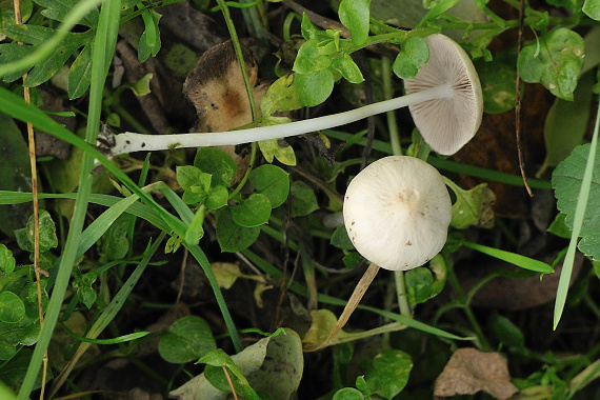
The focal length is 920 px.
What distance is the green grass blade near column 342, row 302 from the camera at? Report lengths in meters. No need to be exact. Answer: 0.28m.
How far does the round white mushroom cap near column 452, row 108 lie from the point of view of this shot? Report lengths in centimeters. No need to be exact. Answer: 27cm.
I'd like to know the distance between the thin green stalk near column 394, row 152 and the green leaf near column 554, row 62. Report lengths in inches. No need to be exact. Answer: 2in.
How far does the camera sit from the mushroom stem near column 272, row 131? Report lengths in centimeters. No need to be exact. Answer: 25cm.
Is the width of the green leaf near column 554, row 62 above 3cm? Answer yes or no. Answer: No.
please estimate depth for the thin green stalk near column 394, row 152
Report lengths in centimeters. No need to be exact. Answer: 28cm.
